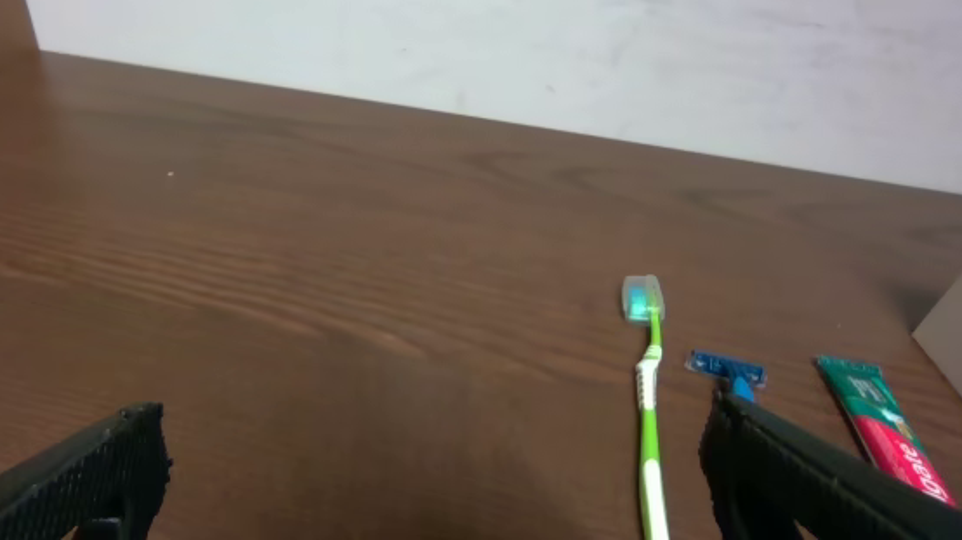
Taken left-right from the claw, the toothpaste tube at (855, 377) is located 9.7 inches to the right.
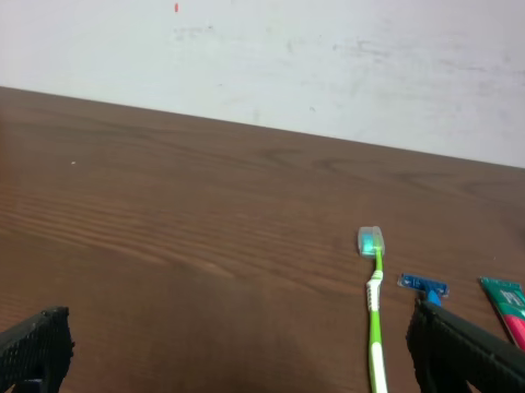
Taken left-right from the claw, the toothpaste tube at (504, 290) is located 9.7 inches to the right.
